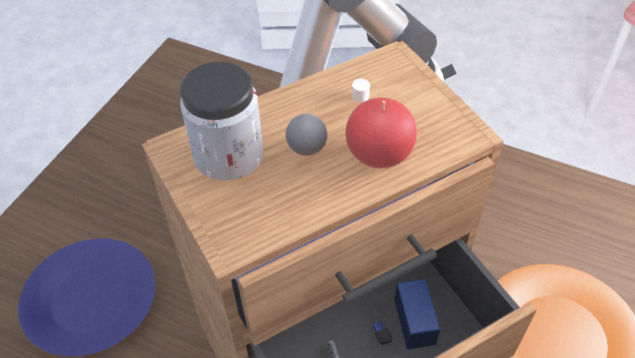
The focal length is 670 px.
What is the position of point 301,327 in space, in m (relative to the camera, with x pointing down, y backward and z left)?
(0.193, -0.873, 0.021)

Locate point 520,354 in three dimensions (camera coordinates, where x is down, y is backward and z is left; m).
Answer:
(0.264, -0.999, -0.305)

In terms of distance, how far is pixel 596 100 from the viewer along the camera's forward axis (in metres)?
2.378

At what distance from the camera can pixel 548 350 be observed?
3.290 feet

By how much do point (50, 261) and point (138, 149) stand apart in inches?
10.88

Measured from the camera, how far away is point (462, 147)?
2.310ft

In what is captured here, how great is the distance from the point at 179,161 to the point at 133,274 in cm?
45.9

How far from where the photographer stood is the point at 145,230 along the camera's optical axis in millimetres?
1160

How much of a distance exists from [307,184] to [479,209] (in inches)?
8.62

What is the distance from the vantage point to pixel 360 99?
2.446ft

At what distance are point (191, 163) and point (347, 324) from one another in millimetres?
320

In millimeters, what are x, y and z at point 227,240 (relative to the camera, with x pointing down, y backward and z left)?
(58, -635, 85)

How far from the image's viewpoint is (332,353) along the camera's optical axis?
83.7cm

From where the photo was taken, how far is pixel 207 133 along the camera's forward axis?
621 millimetres

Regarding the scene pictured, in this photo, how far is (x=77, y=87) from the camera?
2590 millimetres

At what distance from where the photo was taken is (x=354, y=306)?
2.923ft

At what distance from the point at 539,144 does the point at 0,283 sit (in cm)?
184.3
